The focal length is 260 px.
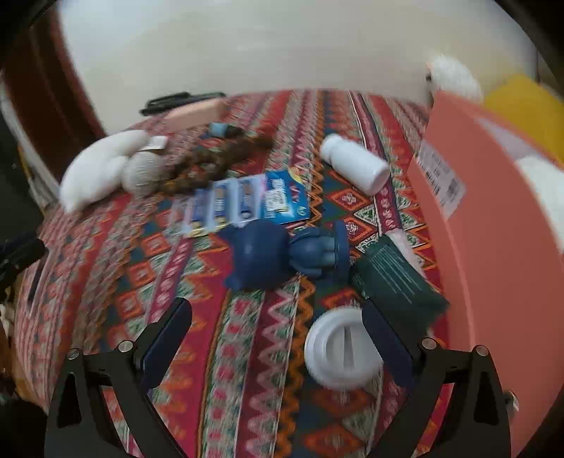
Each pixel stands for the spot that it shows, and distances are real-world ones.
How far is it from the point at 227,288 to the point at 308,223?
0.100 metres

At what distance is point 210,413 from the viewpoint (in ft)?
0.532

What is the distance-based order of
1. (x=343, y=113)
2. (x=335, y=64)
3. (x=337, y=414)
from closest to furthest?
(x=337, y=414), (x=343, y=113), (x=335, y=64)

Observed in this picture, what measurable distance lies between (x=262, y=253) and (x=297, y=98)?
0.359 meters

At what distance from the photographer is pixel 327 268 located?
0.196m

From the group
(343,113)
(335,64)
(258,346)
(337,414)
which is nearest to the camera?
(337,414)

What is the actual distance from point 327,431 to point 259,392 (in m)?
0.059

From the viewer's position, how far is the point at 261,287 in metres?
0.207

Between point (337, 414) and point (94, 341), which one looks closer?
point (337, 414)

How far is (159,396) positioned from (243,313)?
0.107 m

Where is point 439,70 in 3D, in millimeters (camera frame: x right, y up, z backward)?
(370, 428, -436)

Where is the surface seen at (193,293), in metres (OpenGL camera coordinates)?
(-0.086, -0.044, -0.223)

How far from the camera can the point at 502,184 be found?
0.122m

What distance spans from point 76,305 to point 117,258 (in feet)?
0.279

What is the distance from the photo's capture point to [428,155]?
23.1 centimetres

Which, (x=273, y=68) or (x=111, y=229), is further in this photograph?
(x=273, y=68)

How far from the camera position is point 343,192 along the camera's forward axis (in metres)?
0.271

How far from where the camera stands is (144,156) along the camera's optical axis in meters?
0.292

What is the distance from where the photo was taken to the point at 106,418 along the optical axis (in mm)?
42

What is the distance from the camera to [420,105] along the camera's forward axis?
0.382m

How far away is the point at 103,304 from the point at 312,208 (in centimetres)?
25.4

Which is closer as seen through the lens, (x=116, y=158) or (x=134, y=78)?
(x=116, y=158)

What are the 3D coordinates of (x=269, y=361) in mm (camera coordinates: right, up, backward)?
(-14, -89, -184)
